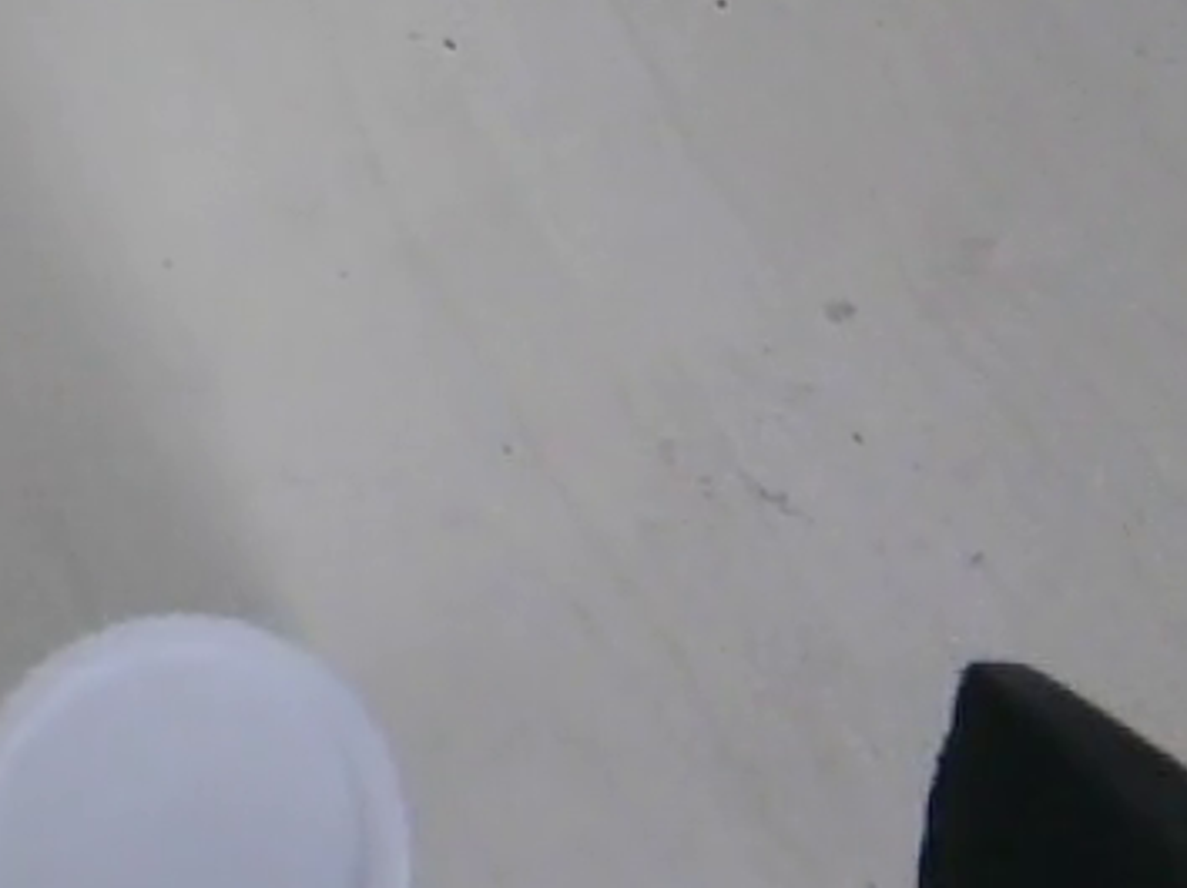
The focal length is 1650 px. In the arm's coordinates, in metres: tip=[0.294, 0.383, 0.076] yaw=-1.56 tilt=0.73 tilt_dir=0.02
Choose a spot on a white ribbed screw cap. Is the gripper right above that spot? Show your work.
White ribbed screw cap: at (182, 856)
Going straight down, the gripper lands at: (362, 786)
Gap right in the picture ≈ -0.014 m
Gap up in the picture ≈ -0.006 m
Picture right, in the arm's axes = (cos(yaw), sin(yaw)) = (cos(-1.56), sin(-1.56)) = (0.011, -1.000)
Picture up, in the arm's axes = (-sin(yaw), cos(yaw)) = (1.000, 0.011)
Move = gap right · picture right + gap up · picture up = -0.014 · (0.011, -1.000) + (-0.006) · (1.000, 0.011) = (-0.006, 0.014) m
Goal = tip + move = (0.294, 0.383) + (-0.006, 0.014) = (0.288, 0.397) m
Length of the move = √((-0.006)² + 0.014²) = 0.015 m
Lined up (within 0.02 m)? 0.015 < 0.02, so yes
